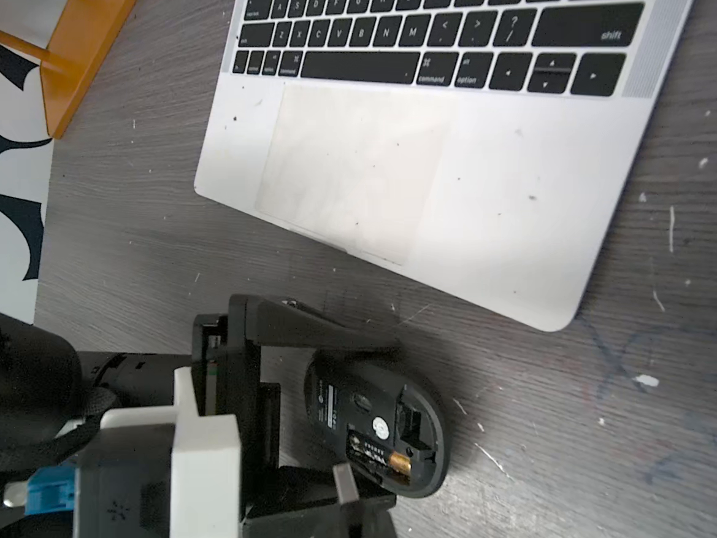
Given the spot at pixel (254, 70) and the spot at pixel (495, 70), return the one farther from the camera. the spot at pixel (254, 70)
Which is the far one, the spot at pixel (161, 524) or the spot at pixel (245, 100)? the spot at pixel (245, 100)
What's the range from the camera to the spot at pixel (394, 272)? ~0.236 meters
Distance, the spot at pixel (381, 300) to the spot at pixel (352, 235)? ~0.041 meters
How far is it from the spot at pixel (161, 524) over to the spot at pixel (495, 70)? ~0.221 meters
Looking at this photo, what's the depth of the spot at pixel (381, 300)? ~0.239 meters
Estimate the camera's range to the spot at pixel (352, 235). ~0.249 meters
